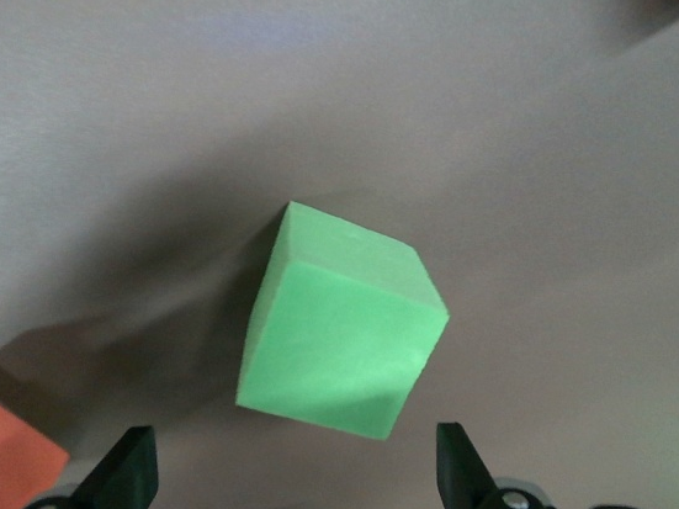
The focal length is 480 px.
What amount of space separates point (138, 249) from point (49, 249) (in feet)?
0.122

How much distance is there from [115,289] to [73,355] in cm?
4.3

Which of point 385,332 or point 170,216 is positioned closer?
point 385,332

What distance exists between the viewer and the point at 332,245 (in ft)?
0.561

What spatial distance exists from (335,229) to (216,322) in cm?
7.6

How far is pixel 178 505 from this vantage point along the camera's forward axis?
0.872ft

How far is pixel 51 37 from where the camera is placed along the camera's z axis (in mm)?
169

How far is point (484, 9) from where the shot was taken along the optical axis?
0.179 meters

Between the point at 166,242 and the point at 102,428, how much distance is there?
0.111 meters

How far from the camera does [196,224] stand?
201mm

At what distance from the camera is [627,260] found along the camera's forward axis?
228 millimetres

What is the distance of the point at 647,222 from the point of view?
221mm

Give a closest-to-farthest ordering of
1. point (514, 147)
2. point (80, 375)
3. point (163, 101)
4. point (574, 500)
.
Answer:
point (163, 101)
point (514, 147)
point (80, 375)
point (574, 500)

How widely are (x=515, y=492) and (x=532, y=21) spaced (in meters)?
0.164

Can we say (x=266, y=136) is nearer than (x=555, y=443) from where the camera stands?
Yes

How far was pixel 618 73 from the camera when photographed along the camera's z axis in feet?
0.633

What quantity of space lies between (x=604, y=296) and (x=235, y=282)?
0.178 m

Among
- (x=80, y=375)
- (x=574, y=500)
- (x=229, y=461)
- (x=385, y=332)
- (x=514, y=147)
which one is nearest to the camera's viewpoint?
(x=385, y=332)

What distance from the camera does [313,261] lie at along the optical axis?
0.151 metres

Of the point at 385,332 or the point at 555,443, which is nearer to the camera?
the point at 385,332

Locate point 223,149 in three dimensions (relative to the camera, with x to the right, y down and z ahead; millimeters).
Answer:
(-46, -42, 190)

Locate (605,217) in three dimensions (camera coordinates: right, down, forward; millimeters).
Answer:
(121, -17, 218)

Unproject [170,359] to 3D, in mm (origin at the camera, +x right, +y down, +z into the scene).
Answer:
(-81, 50, 226)
